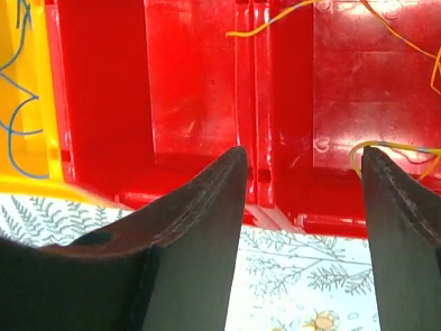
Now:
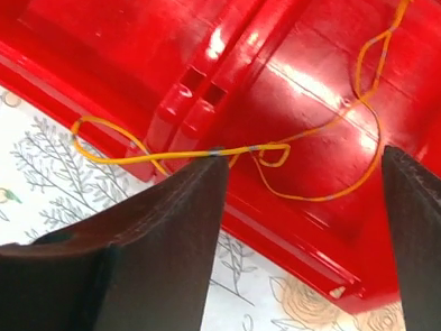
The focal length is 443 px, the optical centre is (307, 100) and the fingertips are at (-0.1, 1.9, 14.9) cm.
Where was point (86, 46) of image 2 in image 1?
[199, 155]
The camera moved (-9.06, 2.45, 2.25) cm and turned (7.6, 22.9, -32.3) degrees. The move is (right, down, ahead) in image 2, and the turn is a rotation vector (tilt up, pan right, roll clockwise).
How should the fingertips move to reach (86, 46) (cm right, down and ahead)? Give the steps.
In image 1: (199, 155)
Lens distortion: small
Corrected for the turn = (199, 155) rotated by (-7.6, -22.9, 32.3) degrees = (-52, 92)
Disparity in x = -52 − 86 = -138 px
Pixels from centre = -52 − 307 = -359 px
Depth = (focal length × move right − pixels from centre × move ahead) / disparity = (443 × (-9.06) − (-359) × 2.25) / (-138) = (-4013.58 − (-807.75)) / (-138) = -3205.83 / (-138) = 23.2 cm
Right of the camera = (x − centre x) × depth / focal length = (86 − 307) × 23.2 / 443 = -11.6 cm
Down from the camera = (y − centre y) × depth / focal length = (46 − 100) × 23.2 / 443 = -2.8 cm
Offset = (right, down, depth) − fingertips = (-11.6, -2.8, 23.2) − (-0.1, 1.9, 14.9) = (-11.5, -4.7, 8.3) cm
If I closed now, would that point be between the fingertips? no
